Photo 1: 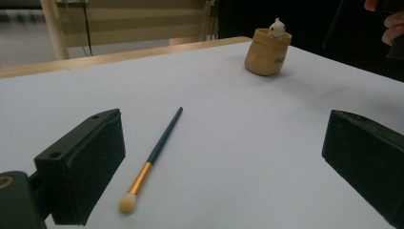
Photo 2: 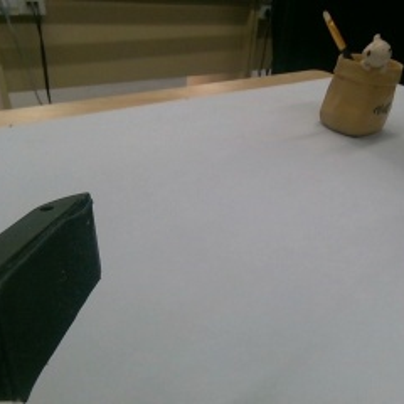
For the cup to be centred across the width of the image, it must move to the left.
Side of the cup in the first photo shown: right.
